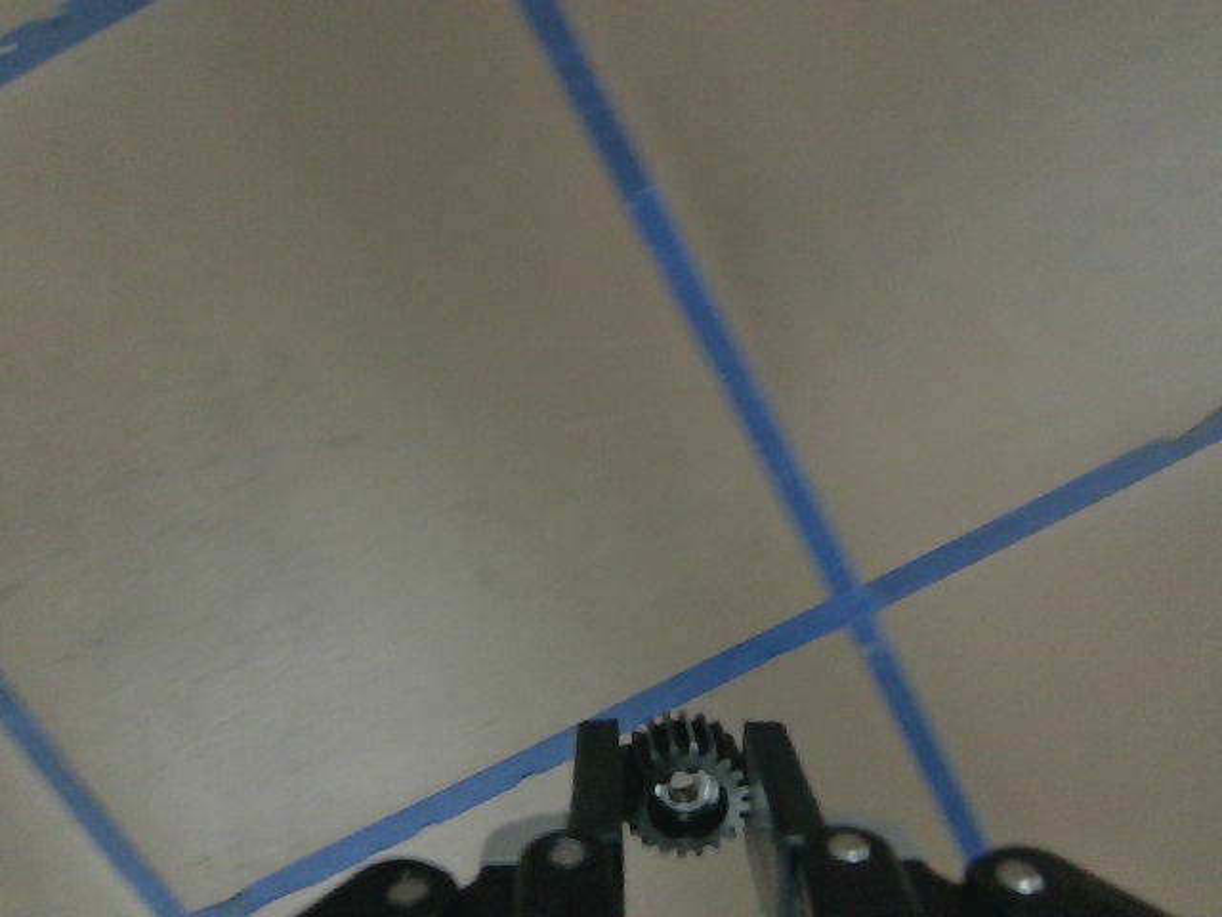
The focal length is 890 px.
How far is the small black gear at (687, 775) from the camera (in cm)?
14.8
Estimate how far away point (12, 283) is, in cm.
23.1
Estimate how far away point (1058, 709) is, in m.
0.286
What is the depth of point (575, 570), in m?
0.262
